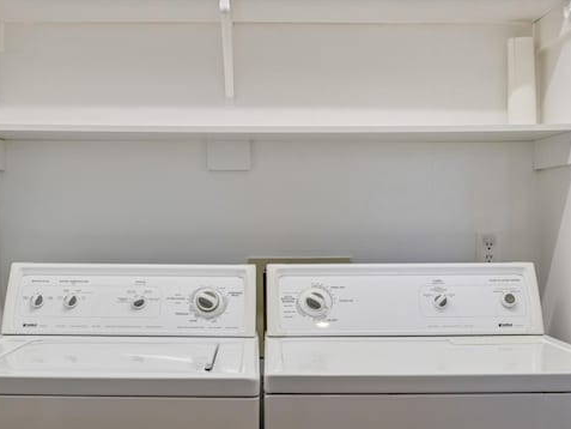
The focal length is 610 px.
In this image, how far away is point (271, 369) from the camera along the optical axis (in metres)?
1.16

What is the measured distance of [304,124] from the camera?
178 cm

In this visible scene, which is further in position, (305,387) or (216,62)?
(216,62)

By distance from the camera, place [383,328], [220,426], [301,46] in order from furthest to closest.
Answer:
[301,46] > [383,328] > [220,426]

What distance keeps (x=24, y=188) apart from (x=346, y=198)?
94cm

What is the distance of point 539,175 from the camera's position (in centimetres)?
180

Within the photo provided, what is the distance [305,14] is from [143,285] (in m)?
0.85

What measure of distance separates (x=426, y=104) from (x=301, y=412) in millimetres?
1042

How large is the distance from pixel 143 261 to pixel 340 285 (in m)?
0.59

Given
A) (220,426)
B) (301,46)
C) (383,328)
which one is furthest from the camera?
(301,46)

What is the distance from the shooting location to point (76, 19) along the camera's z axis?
1.70 meters

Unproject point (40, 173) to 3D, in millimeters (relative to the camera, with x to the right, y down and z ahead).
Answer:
(-712, -120, 1759)

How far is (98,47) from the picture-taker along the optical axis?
1.77m

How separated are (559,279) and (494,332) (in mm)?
283

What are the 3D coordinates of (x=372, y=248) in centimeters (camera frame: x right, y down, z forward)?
(26, 10, 180)

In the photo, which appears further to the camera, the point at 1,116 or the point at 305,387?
the point at 1,116

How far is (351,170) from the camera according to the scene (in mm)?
1798

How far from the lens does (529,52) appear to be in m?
1.74

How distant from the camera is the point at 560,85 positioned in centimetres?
167

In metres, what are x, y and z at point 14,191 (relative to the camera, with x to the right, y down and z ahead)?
(-0.78, -0.07, 1.75)

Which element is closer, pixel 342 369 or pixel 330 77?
pixel 342 369

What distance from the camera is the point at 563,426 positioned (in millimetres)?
1137

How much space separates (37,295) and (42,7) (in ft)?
2.47
